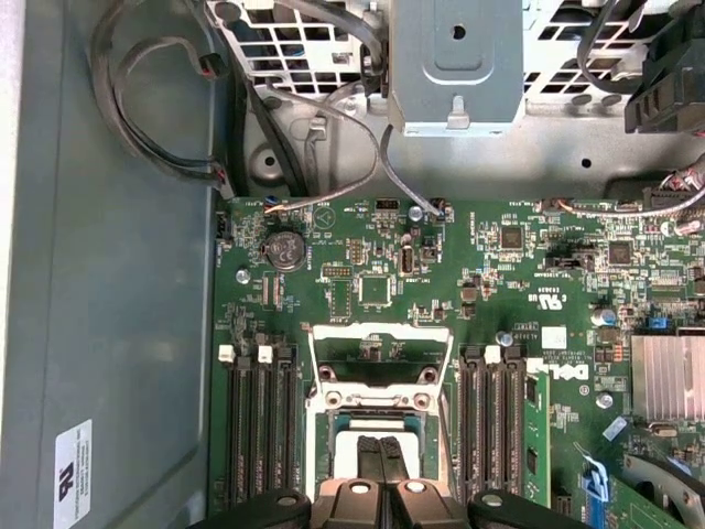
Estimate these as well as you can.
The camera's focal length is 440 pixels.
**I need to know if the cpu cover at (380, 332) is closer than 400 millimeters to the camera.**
yes

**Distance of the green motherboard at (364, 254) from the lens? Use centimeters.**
~23.9 centimeters

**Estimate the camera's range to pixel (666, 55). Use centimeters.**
~17.8 centimeters

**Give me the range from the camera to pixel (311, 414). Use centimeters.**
~23.3 centimeters

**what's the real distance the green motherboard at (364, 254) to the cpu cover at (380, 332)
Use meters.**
~0.043 meters

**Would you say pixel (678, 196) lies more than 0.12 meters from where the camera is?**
yes

